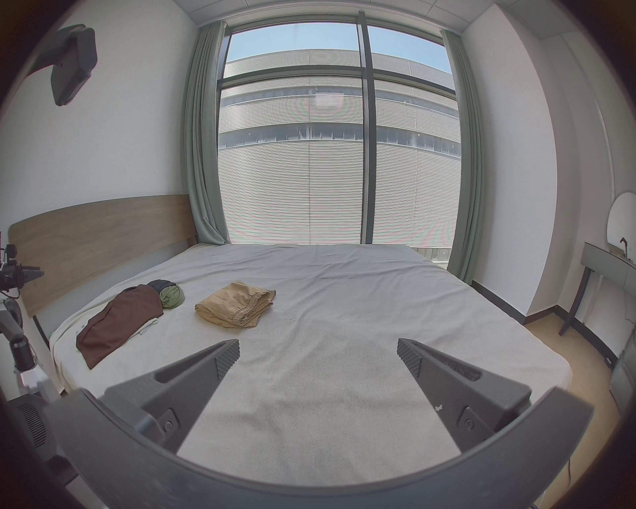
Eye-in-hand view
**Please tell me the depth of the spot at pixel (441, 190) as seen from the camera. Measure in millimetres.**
Close to 1338 millimetres.

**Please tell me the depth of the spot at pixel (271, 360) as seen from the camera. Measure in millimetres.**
Close to 375 millimetres.

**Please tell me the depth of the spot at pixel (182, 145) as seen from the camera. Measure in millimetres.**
Close to 1135 millimetres.

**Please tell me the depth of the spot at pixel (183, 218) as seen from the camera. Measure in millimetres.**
Close to 1250 millimetres.

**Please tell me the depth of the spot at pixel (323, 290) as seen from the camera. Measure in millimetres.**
Close to 712 millimetres.

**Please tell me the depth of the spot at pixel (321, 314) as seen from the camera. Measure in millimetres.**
Close to 554 millimetres.

